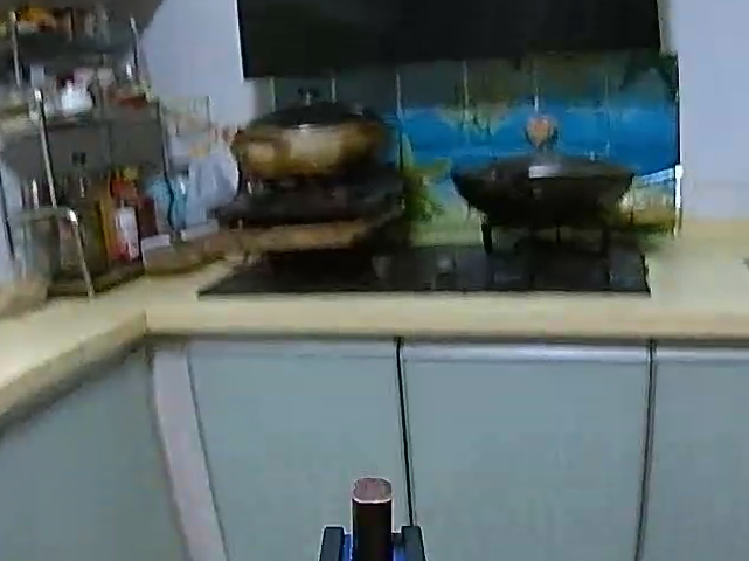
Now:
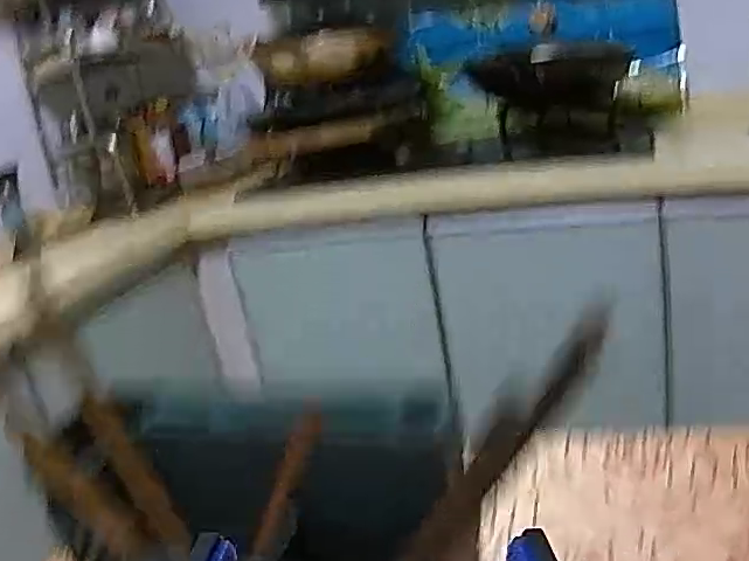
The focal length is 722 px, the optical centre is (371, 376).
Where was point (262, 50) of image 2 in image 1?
[241, 139]
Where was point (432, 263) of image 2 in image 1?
[403, 390]
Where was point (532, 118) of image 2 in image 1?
[521, 233]
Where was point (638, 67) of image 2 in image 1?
[635, 184]
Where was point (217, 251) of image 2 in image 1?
[176, 353]
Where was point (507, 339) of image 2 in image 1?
[475, 474]
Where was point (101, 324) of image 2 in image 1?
[45, 421]
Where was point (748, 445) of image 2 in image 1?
out of view
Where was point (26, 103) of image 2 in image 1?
out of view
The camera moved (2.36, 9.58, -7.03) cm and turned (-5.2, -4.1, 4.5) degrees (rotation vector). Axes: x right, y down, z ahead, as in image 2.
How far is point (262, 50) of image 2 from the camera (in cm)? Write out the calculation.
Match in image 1: (241, 139)
Lens distortion: too large to triangulate
Estimated depth ≈ 123.7 cm
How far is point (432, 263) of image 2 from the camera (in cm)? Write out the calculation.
Match in image 1: (403, 390)
Lens distortion: small
Without the rotation = (403, 390) rotated by (5.2, 4.1, -4.5) degrees = (454, 320)
Parallax in y = 320 − 263 = 57 px
Pixels from centre = 320 − 376 = -56 px
Depth = (focal length × move down − pixels from centre × move ahead) ÷ parallax = (722 × 9.58 − (-56) × (-7.03)) ÷ 57 = (6916.76 − 393.68) ÷ 57 = 6523.08 ÷ 57 = 114.4 cm
